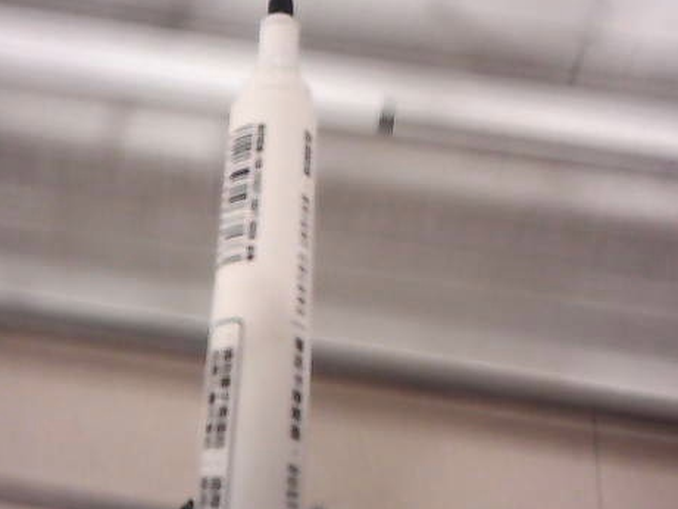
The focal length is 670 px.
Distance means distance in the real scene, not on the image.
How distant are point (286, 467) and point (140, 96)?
0.14 meters

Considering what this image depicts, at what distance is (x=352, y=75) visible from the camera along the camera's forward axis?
0.607 feet

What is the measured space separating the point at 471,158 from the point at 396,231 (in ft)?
0.11

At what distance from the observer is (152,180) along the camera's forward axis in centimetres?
18.8

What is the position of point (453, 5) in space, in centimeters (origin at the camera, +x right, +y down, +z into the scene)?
(2.8, -6.0, 16.5)

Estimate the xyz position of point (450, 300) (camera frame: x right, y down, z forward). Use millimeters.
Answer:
(29, 12, 174)

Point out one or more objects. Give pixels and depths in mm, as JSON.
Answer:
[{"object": "white marker", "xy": [259, 312], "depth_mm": 90}]

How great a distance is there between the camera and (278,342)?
0.09m

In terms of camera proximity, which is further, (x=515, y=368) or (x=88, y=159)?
(x=88, y=159)

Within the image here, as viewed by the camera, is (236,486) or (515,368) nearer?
(236,486)

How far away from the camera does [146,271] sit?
0.17 meters

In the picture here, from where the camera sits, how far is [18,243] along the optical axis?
172mm

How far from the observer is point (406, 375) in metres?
0.17

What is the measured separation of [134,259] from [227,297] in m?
0.09

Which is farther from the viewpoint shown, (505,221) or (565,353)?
(505,221)

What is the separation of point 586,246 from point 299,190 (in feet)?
0.38

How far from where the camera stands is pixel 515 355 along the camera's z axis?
0.17 metres

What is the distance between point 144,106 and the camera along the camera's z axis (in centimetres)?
19.6
